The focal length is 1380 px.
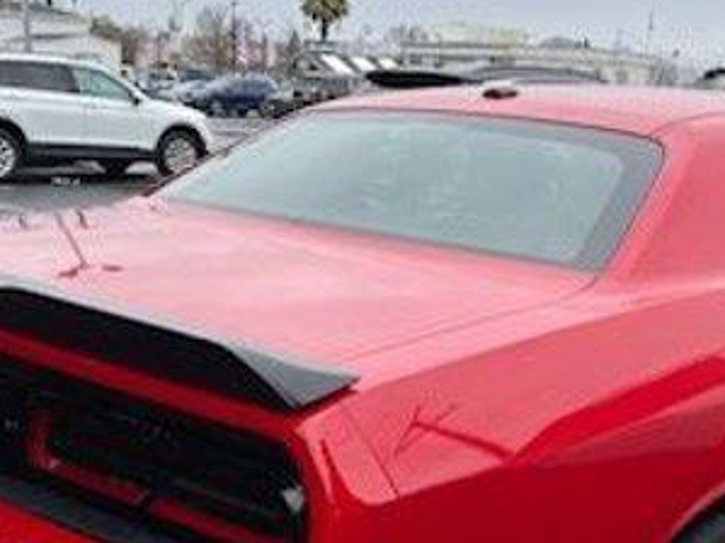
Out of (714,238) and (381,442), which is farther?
(714,238)

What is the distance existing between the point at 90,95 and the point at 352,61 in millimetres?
38814

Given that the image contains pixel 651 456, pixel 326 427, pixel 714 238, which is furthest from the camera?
pixel 714 238

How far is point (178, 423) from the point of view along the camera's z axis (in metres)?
2.21

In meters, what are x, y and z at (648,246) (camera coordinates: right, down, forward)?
(0.60, -0.05, 2.87)

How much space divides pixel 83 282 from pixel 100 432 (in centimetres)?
40

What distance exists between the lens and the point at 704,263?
115 inches

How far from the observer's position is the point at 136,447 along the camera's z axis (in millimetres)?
2281

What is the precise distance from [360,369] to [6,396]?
727 mm

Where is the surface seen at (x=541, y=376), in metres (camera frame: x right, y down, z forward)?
(0.31, 0.18, 2.33)

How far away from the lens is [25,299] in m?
2.46

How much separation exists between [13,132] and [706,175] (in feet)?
51.7

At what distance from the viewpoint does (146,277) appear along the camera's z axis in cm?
271

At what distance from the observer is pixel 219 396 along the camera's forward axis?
2.14 metres

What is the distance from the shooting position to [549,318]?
249 centimetres

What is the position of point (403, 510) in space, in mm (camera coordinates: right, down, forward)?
(61, 355, 2033)

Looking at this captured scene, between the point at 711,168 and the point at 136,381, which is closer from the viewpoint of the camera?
the point at 136,381

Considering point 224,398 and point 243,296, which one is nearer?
point 224,398

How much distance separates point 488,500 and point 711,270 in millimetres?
1009

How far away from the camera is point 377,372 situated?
7.08 ft

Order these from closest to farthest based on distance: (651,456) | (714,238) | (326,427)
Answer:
(326,427)
(651,456)
(714,238)

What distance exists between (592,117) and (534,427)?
1.37m

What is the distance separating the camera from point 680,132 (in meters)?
3.23
